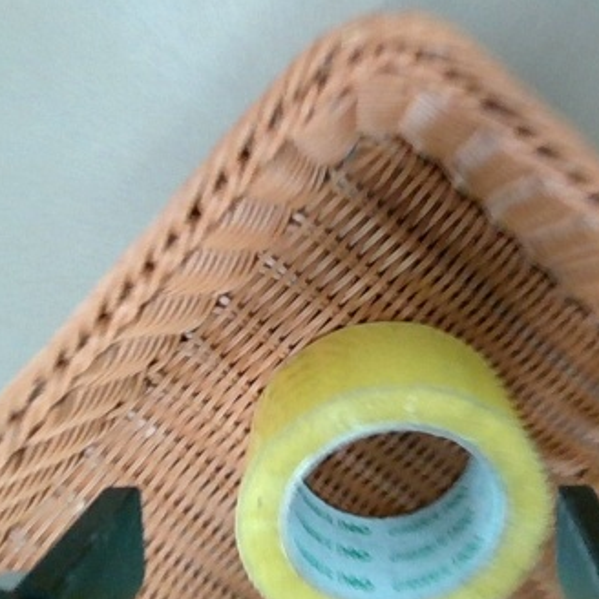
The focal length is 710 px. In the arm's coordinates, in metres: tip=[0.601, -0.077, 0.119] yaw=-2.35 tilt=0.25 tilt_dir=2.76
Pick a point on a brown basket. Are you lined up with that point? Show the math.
Brown basket: at (397, 185)
Where the gripper would land: (339, 302)
Gap right in the picture: about 0.023 m
Gap up in the picture: about 0.045 m
Picture right, in the arm's axes = (cos(yaw), sin(yaw)) = (cos(-2.35), sin(-2.35)) = (-0.703, -0.711)
Picture up, in the arm's axes = (-sin(yaw), cos(yaw)) = (0.711, -0.703)
Move = gap right * picture right + gap up * picture up = 0.023 * (-0.703, -0.711) + 0.045 * (0.711, -0.703) = (0.016, -0.048) m
New position = tip + move = (0.601, -0.077) + (0.016, -0.048) = (0.617, -0.125) m
Length of the move = sqrt(0.016^2 + (-0.048)^2) = 0.051 m
Lined up (within 0.02 m)? 0.051 >= 0.02, so no
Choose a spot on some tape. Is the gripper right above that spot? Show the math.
Tape: at (409, 577)
Where the gripper would land: (339, 302)
Gap right in the picture: about 0.021 m
Gap up in the picture: about -0.102 m
Picture right, in the arm's axes = (cos(yaw), sin(yaw)) = (cos(-2.35), sin(-2.35)) = (-0.703, -0.711)
Picture up, in the arm's axes = (-sin(yaw), cos(yaw)) = (0.711, -0.703)
Move = gap right * picture right + gap up * picture up = 0.021 * (-0.703, -0.711) + (-0.102) * (0.711, -0.703) = (-0.087, 0.057) m
New position = tip + move = (0.601, -0.077) + (-0.087, 0.057) = (0.514, -0.020) m
Length of the move = sqrt((-0.087)^2 + 0.057^2) = 0.104 m
Lined up (within 0.02 m)? 0.104 >= 0.02, so no
